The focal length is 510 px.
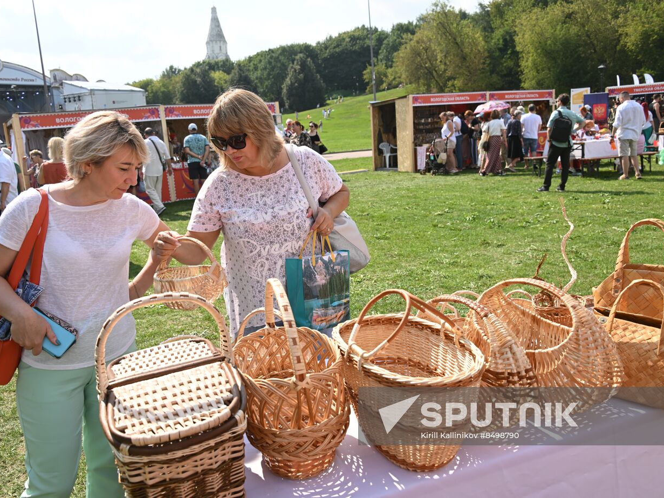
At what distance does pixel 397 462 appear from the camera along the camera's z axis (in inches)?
57.6

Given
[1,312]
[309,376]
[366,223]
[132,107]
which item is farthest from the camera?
[132,107]

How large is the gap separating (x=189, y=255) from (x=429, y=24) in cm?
6160

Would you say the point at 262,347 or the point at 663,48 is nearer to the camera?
the point at 262,347

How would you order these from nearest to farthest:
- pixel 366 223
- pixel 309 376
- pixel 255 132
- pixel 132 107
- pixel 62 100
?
pixel 309 376
pixel 255 132
pixel 366 223
pixel 132 107
pixel 62 100

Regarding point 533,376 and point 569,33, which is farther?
point 569,33

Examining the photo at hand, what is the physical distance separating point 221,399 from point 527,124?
15.1 meters

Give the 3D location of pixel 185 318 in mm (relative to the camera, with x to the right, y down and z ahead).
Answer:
(-1440, 683, 5049)

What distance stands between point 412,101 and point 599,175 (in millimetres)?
6099

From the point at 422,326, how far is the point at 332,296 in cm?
51

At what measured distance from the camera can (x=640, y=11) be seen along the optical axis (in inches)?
1882

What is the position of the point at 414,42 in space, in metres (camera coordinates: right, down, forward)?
(9.20, -22.98, 57.39)

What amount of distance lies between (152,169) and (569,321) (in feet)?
34.7

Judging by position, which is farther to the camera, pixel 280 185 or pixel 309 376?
pixel 280 185

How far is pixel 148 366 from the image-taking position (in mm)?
1409

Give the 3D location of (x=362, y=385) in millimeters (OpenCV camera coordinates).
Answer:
(85, 385, 1453)

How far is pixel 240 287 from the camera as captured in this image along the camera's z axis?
2320mm

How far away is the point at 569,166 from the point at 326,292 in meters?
13.1

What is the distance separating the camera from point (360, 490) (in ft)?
4.57

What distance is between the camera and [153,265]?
6.67ft

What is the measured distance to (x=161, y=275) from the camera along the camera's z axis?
1928 millimetres

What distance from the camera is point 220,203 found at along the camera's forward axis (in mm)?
2236

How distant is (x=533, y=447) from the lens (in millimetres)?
1570
